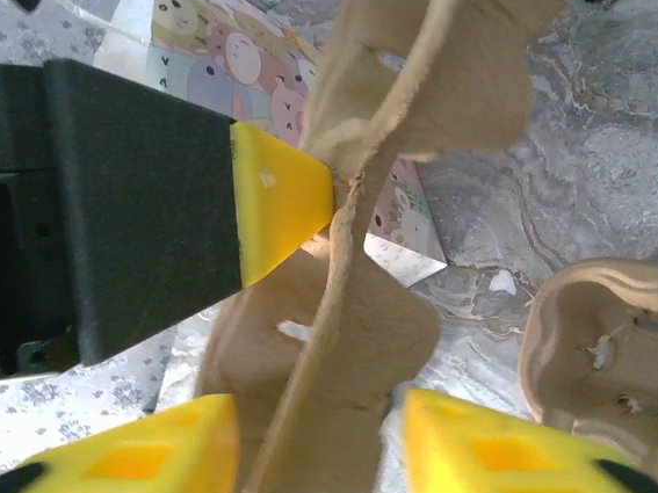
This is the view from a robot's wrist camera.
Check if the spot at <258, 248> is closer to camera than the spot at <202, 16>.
Yes.
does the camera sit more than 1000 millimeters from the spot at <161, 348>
No.
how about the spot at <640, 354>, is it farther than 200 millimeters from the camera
Yes.
